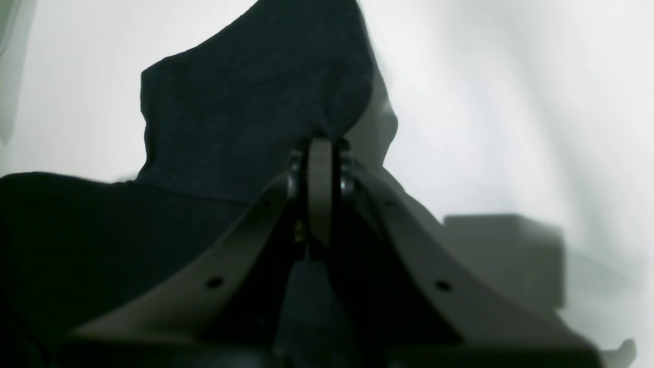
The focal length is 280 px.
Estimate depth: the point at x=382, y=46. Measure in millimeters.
129 millimeters
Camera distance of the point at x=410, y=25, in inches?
4.9 inches
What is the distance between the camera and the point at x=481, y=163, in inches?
4.4 inches
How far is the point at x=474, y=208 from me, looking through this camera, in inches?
4.4 inches
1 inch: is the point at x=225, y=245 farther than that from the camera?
yes
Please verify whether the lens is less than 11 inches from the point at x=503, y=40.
yes
